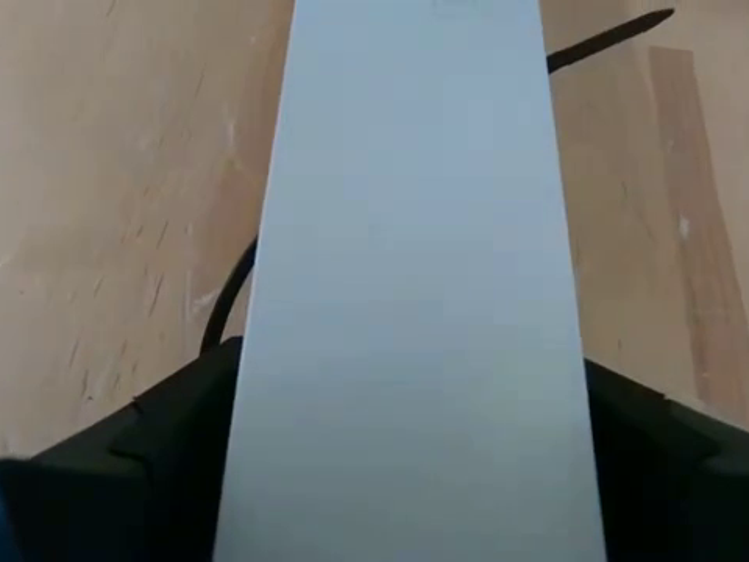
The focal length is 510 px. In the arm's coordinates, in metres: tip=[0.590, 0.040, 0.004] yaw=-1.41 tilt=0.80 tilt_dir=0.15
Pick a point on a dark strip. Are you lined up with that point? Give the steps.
Dark strip: pixel (610, 36)
Where the gripper would land if lowered vertically: (387, 368)
Error right in the picture ≈ 0.078 m
Error up in the picture ≈ 0.113 m
Picture right, in the arm's axes = (cos(yaw), sin(yaw)) = (cos(-1.41), sin(-1.41)) = (0.160, -0.987)
Picture up, in the arm's axes = (-sin(yaw), cos(yaw)) = (0.987, 0.160)
Move = error right × picture right + error up × picture up = 0.078 × (0.160, -0.987) + 0.113 × (0.987, 0.160) = (0.124, -0.059) m
Target = tip + move = (0.590, 0.040) + (0.124, -0.059) = (0.714, -0.019) m
Distance to move = √(0.124² + (-0.059)²) = 0.137 m
Lined up (within 0.02 m)? 0.137 ≥ 0.02, so no
